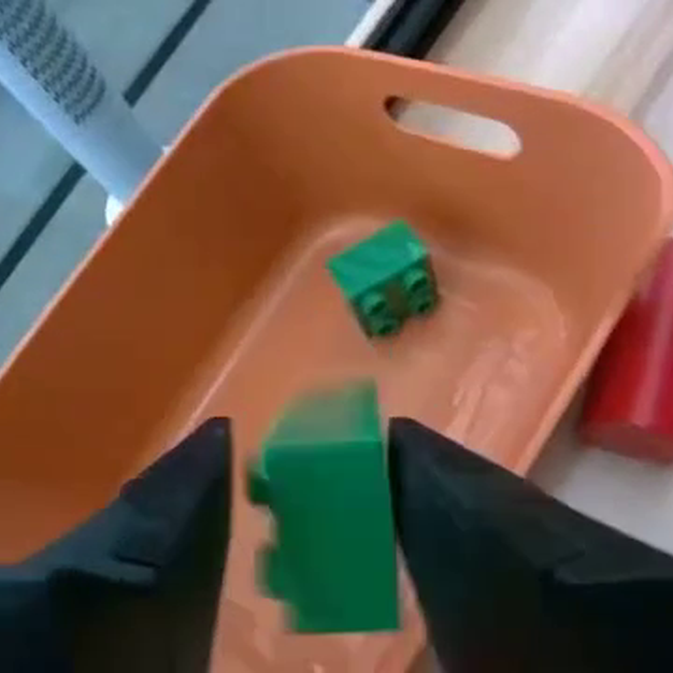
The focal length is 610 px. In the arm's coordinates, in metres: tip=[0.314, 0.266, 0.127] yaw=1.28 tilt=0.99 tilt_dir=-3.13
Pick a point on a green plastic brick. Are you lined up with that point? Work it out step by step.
Green plastic brick: pixel (324, 509)
Spot straight below the gripper: (315, 448)
Gap right in the picture ≈ 0.004 m
Gap up in the picture ≈ -0.014 m
Picture right, in the arm's axes = (cos(yaw), sin(yaw)) = (cos(1.28), sin(1.28)) = (0.287, 0.958)
Picture up, in the arm's axes = (-sin(yaw), cos(yaw)) = (-0.958, 0.287)
Move = gap right · picture right + gap up · picture up = 0.004 · (0.287, 0.958) + (-0.014) · (-0.958, 0.287) = (0.015, 0.000) m
New position = tip + move = (0.314, 0.266) + (0.015, 0.000) = (0.329, 0.266) m
Length of the move = √(0.015² + 0.000²) = 0.015 m
Lined up (within 0.02 m)? 0.015 < 0.02, so yes
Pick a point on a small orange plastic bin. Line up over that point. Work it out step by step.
Small orange plastic bin: pixel (215, 243)
Spot straight below the gripper: (315, 448)
Gap right in the picture ≈ -0.055 m
Gap up in the picture ≈ 0.114 m
Picture right, in the arm's axes = (cos(yaw), sin(yaw)) = (cos(1.28), sin(1.28)) = (0.287, 0.958)
Picture up, in the arm's axes = (-sin(yaw), cos(yaw)) = (-0.958, 0.287)
Move = gap right · picture right + gap up · picture up = -0.055 · (0.287, 0.958) + 0.114 · (-0.958, 0.287) = (-0.125, -0.020) m
New position = tip + move = (0.314, 0.266) + (-0.125, -0.020) = (0.189, 0.246) m
Length of the move = √((-0.125)² + (-0.020)²) = 0.127 m
Already lined up (within 0.02 m)? 0.127 ≥ 0.02, so no
